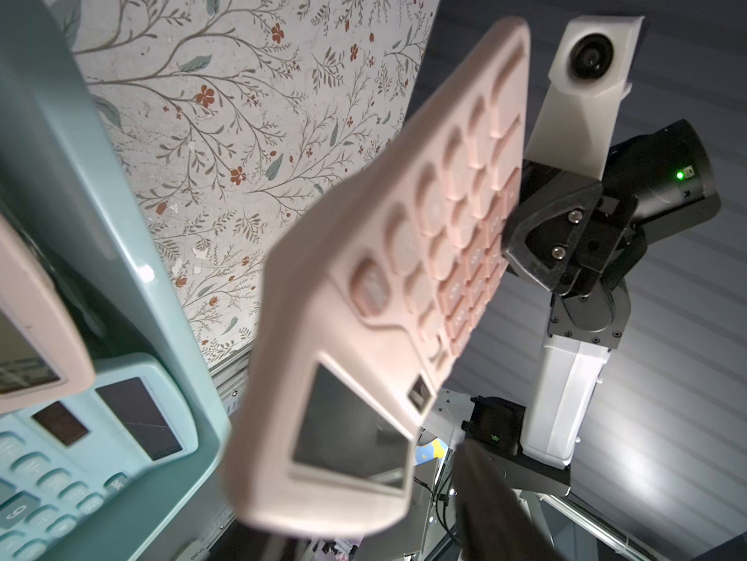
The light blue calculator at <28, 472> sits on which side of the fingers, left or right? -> Left
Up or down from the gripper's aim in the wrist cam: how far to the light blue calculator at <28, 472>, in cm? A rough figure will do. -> Down: 6 centimeters
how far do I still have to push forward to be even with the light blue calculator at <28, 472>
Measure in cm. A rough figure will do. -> 3 centimeters
